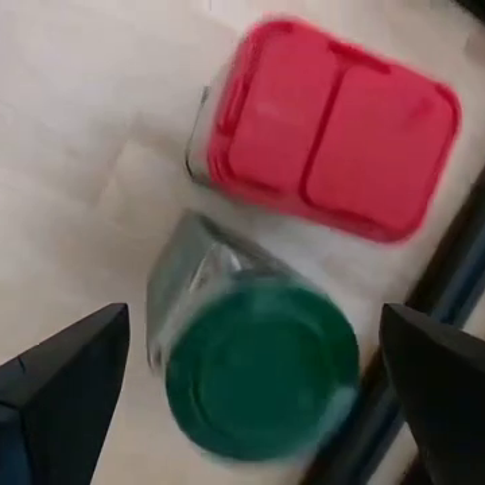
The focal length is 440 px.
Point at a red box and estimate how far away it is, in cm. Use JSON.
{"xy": [326, 130], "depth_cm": 11.3}
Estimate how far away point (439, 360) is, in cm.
8.2
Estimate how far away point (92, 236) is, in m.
0.190
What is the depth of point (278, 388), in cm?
9.7
